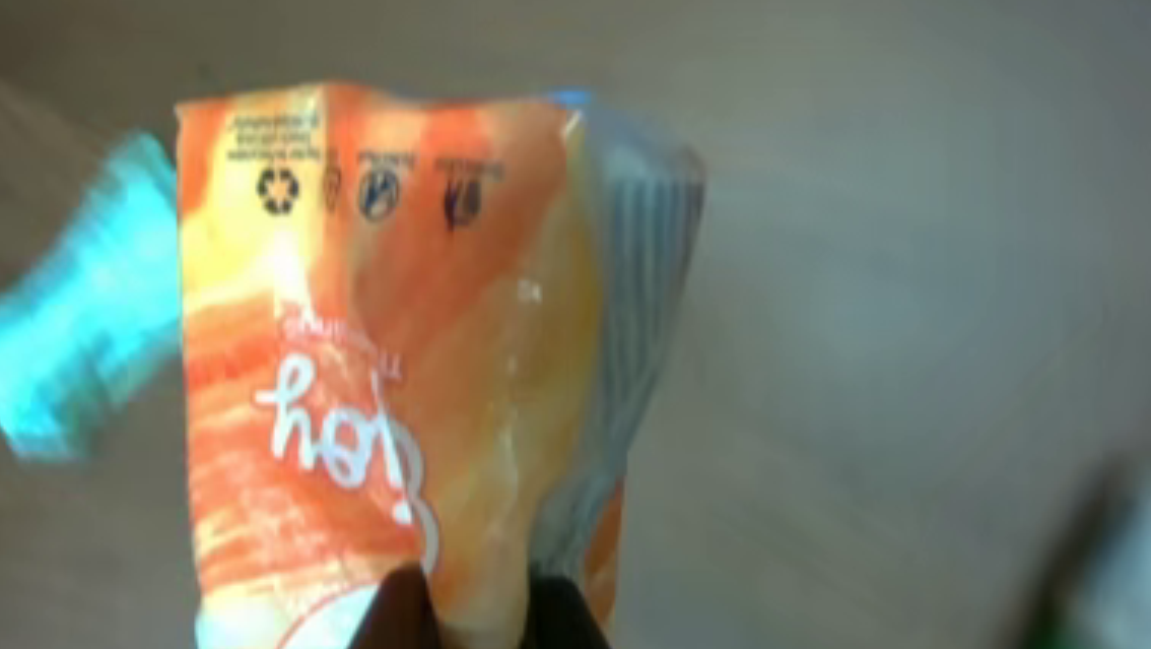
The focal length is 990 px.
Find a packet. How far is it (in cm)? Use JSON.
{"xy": [439, 248], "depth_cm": 8.4}
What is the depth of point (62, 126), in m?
0.433
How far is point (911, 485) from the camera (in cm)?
35.6
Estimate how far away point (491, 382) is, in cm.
8.2
